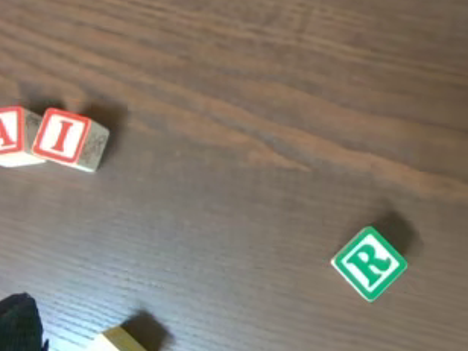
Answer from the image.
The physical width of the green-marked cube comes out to 3.0 cm.
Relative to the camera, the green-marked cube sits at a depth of 26.7 cm.
